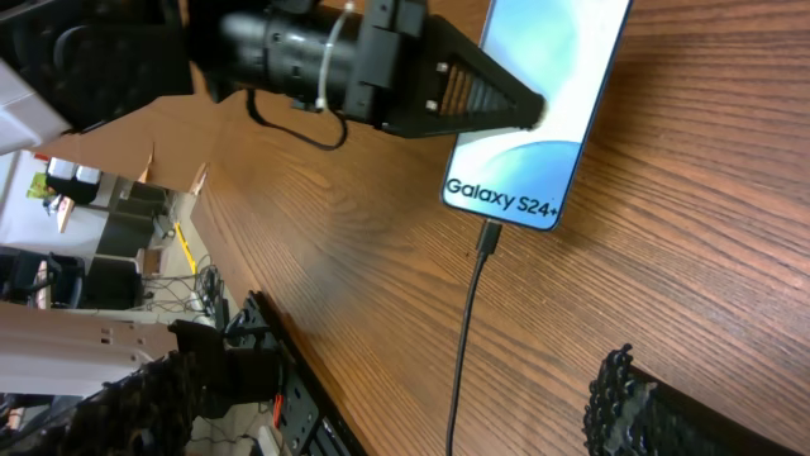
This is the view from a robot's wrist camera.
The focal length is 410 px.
Tell me the along-axis distance from the gripper's tips to the phone. A rough figure will do. Reply in plain English. Estimated 7 inches.
Tell me the sideways distance I'd have to cover to line up with the phone. A rough figure will do. Reply in plain English. Roughly 3 inches to the right for the phone.
Gripper-frame vertical error to the phone? A rough figure will do. Reply in plain English. It's 3 inches up.
